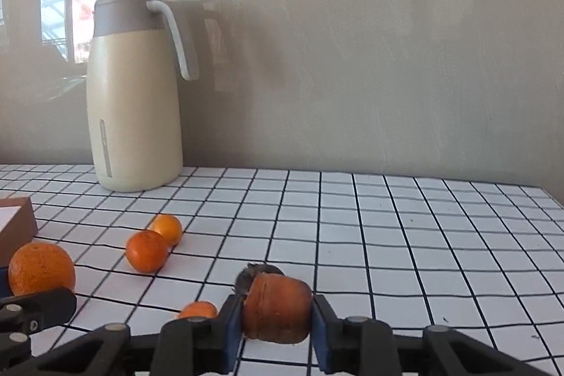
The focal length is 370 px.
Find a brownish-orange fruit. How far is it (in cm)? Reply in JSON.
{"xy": [275, 314], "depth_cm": 13.4}
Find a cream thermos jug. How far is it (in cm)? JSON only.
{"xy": [131, 80], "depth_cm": 42.8}
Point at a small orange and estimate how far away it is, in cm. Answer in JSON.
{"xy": [145, 249], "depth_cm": 31.3}
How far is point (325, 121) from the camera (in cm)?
55.6
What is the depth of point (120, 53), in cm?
41.2
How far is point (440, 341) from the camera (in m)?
0.08
